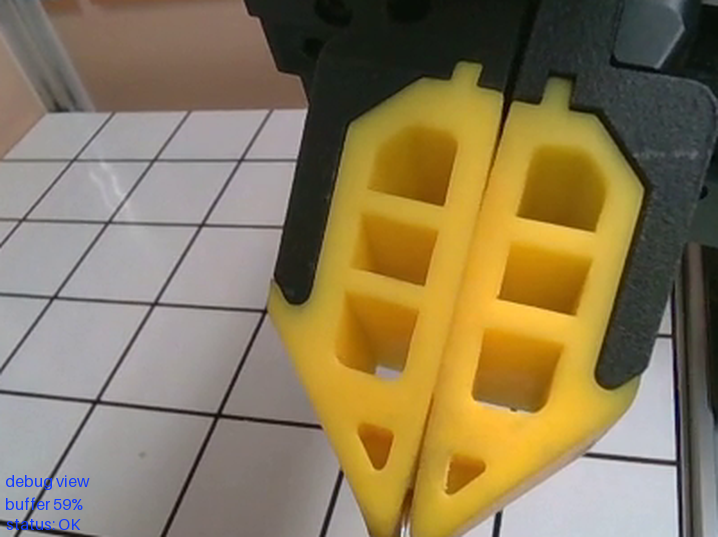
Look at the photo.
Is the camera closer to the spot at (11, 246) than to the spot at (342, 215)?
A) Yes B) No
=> B) No
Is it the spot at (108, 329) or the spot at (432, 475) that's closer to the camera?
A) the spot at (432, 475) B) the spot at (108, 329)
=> A) the spot at (432, 475)
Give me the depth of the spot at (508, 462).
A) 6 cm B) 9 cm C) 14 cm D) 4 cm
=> B) 9 cm
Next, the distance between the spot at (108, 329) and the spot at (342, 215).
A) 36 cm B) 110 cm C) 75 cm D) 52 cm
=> D) 52 cm
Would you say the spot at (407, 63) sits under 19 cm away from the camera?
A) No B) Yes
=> B) Yes
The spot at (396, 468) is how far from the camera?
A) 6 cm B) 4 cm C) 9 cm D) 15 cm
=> C) 9 cm
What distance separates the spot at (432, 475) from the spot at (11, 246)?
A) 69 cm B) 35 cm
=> A) 69 cm
